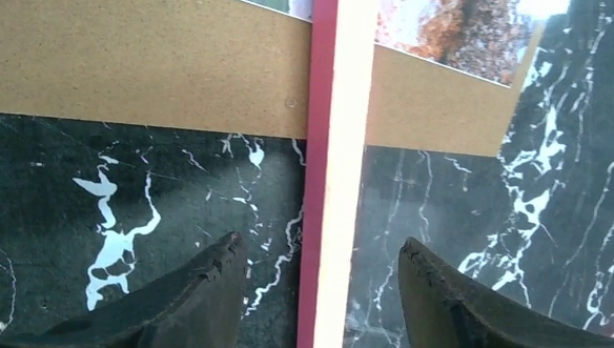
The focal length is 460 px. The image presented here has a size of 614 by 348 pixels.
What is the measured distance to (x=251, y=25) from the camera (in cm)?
15.6

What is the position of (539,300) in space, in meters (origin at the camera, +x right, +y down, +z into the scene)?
(0.160, 0.086, 0.300)

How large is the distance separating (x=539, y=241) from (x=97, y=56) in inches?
10.14

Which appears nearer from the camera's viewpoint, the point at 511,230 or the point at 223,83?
the point at 223,83

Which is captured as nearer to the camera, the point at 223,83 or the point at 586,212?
the point at 223,83

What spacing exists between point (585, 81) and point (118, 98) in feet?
0.733

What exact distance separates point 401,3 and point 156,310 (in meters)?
0.141

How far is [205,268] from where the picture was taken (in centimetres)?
10.9

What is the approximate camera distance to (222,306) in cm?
11.2

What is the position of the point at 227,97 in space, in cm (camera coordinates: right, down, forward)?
(-2.8, -2.7, 16.2)

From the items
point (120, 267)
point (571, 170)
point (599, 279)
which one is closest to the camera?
point (120, 267)

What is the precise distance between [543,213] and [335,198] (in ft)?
0.501

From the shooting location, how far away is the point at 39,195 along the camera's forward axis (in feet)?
0.509

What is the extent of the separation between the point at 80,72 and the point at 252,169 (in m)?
0.068

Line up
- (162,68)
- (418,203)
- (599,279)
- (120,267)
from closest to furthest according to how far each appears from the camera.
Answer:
(162,68) → (120,267) → (418,203) → (599,279)

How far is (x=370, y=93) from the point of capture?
18.1cm

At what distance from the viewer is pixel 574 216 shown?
0.906ft

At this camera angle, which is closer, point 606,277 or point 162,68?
point 162,68

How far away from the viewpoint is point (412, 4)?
0.174 metres

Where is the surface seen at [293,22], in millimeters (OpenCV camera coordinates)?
(-4, -53, 160)

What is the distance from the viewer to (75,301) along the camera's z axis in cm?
17.5

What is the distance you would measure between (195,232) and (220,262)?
0.236 feet

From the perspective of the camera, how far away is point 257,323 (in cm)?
21.4
